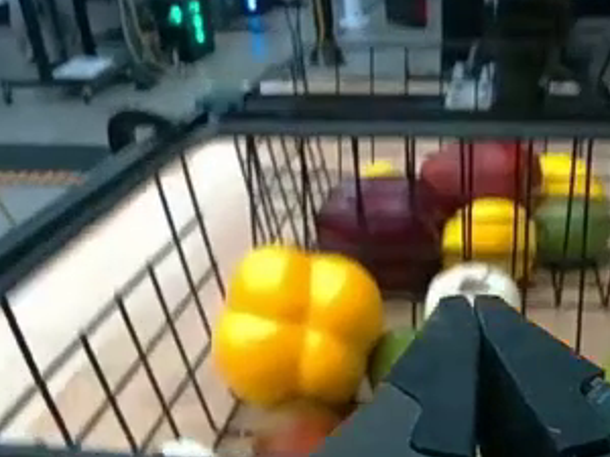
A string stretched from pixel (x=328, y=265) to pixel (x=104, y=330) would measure 6.7 inches.
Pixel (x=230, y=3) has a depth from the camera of 221.8 inches.
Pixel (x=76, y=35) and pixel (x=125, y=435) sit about 219.2 inches from each other.
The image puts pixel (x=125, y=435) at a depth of 12.9 inches.
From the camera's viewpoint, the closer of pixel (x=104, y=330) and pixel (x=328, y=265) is pixel (x=328, y=265).
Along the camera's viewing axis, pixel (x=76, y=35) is 212.6 inches out.
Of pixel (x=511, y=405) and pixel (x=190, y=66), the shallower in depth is pixel (x=511, y=405).
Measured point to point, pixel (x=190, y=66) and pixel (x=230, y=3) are 30.8 inches apart.
